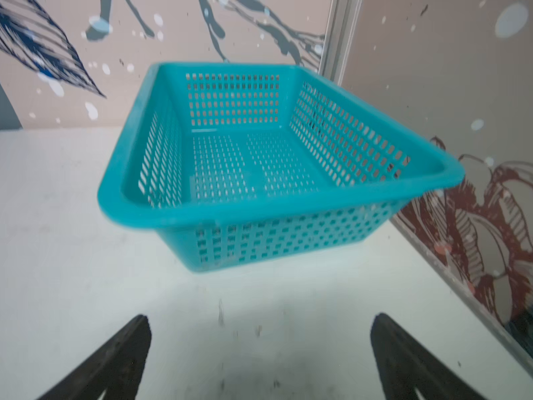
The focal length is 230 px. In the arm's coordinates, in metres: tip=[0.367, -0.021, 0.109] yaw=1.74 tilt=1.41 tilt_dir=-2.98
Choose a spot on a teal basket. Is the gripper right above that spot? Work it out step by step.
Teal basket: at (257, 163)
Going straight down, the gripper lands at: (252, 397)
Error right in the image ~ 0.001 m
Error up in the image ~ 0.266 m
Image right, in the arm's axes = (cos(yaw), sin(yaw)) = (cos(1.74), sin(1.74)) = (-0.168, 0.986)
Image up, in the arm's axes = (-sin(yaw), cos(yaw)) = (-0.986, -0.168)
Move = error right * image right + error up * image up = 0.001 * (-0.168, 0.986) + 0.266 * (-0.986, -0.168) = (-0.262, -0.044) m
Target = tip + move = (0.367, -0.021) + (-0.262, -0.044) = (0.105, -0.065) m
Length of the move = sqrt((-0.262)**2 + (-0.044)**2) = 0.266 m
Lined up (within 0.02 m)? 0.266 >= 0.02, so no
